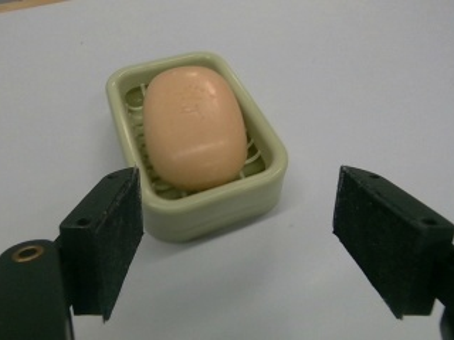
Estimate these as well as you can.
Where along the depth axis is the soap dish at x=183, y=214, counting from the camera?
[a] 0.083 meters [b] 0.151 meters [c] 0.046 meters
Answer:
[b]
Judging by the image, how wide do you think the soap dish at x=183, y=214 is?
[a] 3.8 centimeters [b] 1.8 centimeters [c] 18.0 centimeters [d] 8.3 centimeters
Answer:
[d]
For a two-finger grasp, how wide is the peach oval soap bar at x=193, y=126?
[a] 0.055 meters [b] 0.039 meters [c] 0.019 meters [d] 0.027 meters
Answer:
[a]
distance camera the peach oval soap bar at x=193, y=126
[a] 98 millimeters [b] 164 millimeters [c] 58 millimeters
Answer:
[b]
